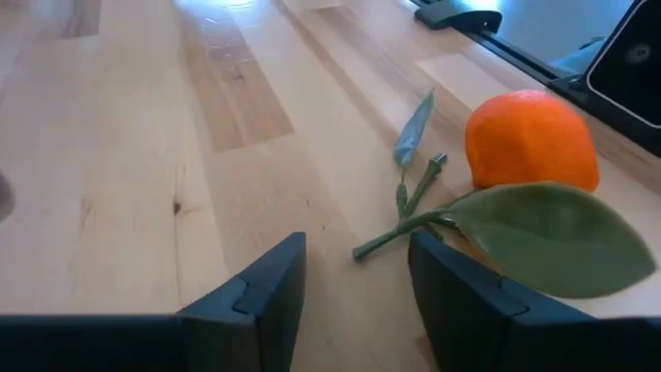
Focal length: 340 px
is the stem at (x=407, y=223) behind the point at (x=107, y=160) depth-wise Nope.
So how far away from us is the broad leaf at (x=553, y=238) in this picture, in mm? It's about 89 mm away.
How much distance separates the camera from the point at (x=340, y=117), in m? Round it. Roughly 0.15 m from the viewpoint.
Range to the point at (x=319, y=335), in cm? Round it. I'd say 9 cm.
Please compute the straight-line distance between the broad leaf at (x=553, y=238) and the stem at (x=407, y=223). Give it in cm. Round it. Best guess: 4 cm.
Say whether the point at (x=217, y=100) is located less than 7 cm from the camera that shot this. Nope.
